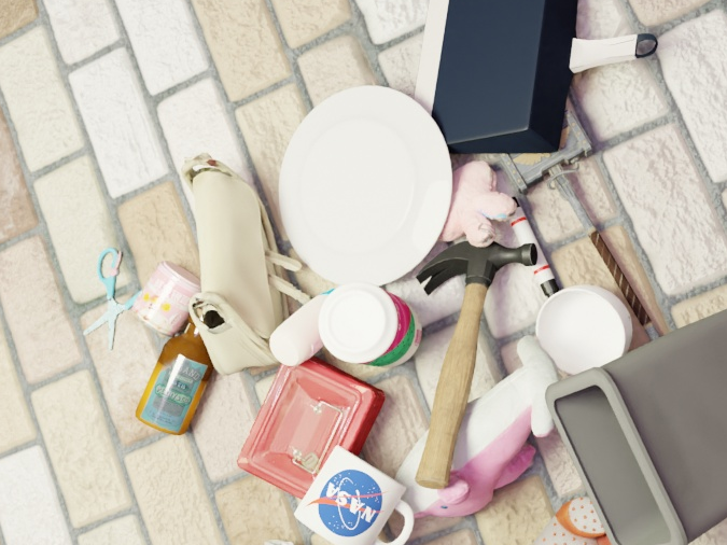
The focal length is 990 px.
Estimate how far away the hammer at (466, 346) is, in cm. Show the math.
Edge pixels: (527, 242), (430, 488)
Physical size parallel to the image plane ≈ 29.3 cm
Size in pixels = √((527 − 430)² + (488 − 242)²) = 264 px
Distance = focal length × physical size / size in pixels = 990 × 29.3 / 264 = 109.9 cm
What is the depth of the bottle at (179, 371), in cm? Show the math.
Edge pixels: (193, 323), (148, 426)
Physical size parallel to the image plane ≈ 14.0 cm
Size in pixels = √((193 − 148)² + (426 − 323)²) = 112 px
Distance = focal length × physical size / size in pixels = 990 × 14.0 / 112 = 123.8 cm
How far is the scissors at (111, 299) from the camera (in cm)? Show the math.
Edge pixels: (123, 253), (106, 343)
Physical size parallel to the image plane ≈ 12.0 cm
Size in pixels = √((123 − 106)² + (343 − 253)²) = 92 px
Distance = focal length × physical size / size in pixels = 990 × 12.0 / 92 = 129.1 cm
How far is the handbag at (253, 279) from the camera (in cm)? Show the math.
Edge pixels: (209, 154), (221, 374)
Physical size parallel to the image plane ≈ 26.2 cm
Size in pixels = √((221 − 209)² + (374 − 154)²) = 220 px
Distance = focal length × physical size / size in pixels = 990 × 26.2 / 220 = 117.9 cm
